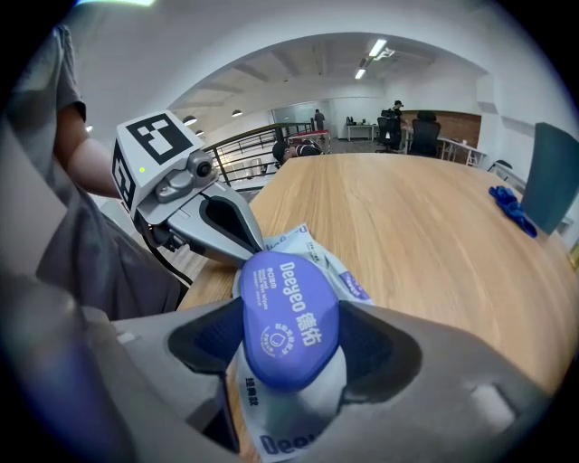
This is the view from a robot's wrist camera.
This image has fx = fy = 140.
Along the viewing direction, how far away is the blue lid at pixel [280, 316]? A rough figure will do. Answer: 0.1 metres.
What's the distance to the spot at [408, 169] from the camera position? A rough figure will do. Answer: 0.3 metres.
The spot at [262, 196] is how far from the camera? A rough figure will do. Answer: 0.3 metres.
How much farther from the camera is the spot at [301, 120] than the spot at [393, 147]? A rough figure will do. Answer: 1.6 metres.
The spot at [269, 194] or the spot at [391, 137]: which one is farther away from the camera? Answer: The spot at [391, 137].
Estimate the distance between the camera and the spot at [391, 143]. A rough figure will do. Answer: 2.5 metres.
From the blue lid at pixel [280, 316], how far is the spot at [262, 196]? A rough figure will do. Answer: 0.3 metres.
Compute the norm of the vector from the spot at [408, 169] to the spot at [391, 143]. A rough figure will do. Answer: 3.5 metres.
